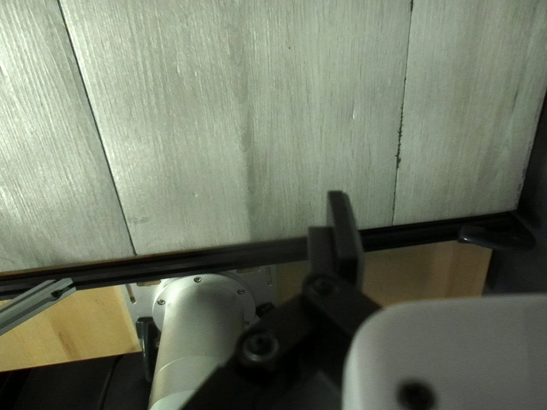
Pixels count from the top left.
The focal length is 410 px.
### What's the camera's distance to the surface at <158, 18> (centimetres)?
35.8 centimetres

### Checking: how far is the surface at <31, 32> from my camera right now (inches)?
14.1 inches

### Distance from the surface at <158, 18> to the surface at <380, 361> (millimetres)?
363 millimetres

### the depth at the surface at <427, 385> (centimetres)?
6.7 centimetres

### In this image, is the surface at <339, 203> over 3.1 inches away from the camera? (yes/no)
Yes

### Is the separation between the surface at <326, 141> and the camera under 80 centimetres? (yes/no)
Yes

